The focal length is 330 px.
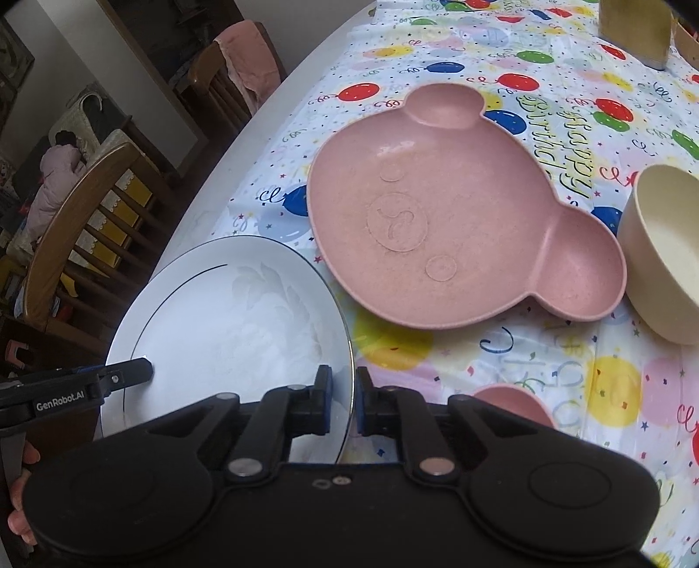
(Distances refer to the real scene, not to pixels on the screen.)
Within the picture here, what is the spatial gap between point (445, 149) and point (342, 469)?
9.61 inches

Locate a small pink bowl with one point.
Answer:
(516, 404)

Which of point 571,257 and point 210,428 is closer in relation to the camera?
point 210,428

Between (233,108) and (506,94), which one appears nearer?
(506,94)

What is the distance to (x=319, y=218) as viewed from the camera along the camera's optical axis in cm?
21.1

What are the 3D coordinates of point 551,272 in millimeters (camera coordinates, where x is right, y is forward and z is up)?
(122, 162, 15)

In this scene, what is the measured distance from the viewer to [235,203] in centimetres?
29.2

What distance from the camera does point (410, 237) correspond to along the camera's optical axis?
21.3cm

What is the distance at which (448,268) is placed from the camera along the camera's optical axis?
0.195m

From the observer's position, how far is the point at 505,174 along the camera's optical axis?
196 mm

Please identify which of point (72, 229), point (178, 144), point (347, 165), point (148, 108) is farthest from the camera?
point (178, 144)

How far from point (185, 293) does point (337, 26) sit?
1.004 meters

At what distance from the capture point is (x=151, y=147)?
1487 millimetres

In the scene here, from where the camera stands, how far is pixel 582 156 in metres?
0.200

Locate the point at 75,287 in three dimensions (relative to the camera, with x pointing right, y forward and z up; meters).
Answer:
(-1.401, 1.283, 0.054)

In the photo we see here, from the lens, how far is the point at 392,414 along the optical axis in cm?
9.2

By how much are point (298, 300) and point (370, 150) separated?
145 millimetres

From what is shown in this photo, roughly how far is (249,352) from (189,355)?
48 millimetres
